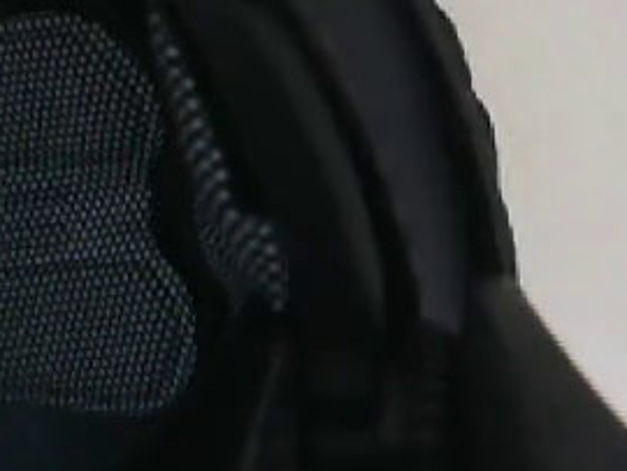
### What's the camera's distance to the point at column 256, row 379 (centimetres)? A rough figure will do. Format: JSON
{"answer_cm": 10}

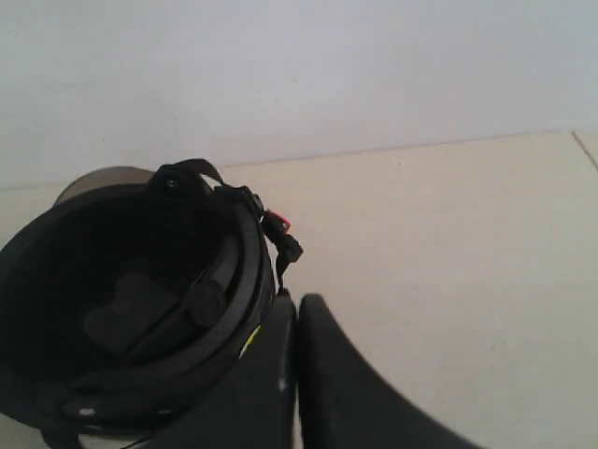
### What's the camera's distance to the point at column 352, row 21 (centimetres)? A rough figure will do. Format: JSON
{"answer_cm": 49}

